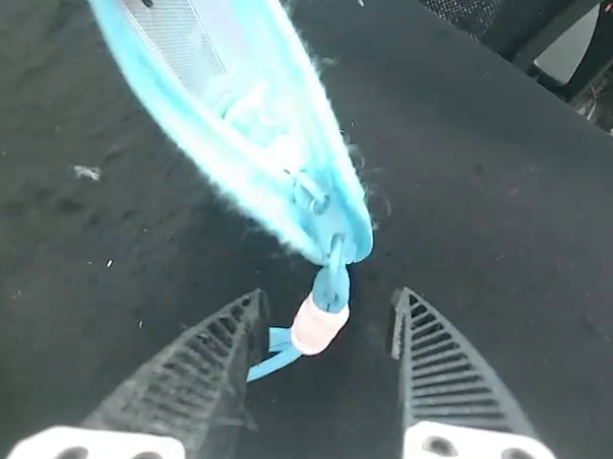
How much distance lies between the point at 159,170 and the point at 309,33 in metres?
0.17

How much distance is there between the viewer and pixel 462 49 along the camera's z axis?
0.39 m

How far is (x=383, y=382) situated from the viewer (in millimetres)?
254

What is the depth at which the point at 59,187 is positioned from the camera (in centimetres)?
27.0

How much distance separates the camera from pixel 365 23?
15.01 inches

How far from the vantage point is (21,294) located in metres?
0.24

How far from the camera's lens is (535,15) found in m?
0.47

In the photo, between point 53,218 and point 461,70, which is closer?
point 53,218

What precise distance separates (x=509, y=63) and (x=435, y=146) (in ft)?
0.41

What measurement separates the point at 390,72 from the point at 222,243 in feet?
0.65

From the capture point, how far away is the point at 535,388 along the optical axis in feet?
0.88

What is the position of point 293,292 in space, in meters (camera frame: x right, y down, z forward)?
(-0.008, 0.037, 0.265)

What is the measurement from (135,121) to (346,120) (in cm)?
14.4

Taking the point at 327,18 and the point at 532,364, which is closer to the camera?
the point at 532,364

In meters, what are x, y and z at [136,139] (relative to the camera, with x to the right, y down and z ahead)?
(-0.108, -0.057, 0.293)

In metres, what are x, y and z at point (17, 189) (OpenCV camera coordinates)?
(-0.166, -0.023, 0.265)

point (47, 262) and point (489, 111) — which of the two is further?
point (489, 111)

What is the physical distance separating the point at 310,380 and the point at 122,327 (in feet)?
0.34

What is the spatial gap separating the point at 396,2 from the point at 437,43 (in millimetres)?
54

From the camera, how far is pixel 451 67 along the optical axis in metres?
0.38

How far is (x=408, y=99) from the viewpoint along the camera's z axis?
35.2cm
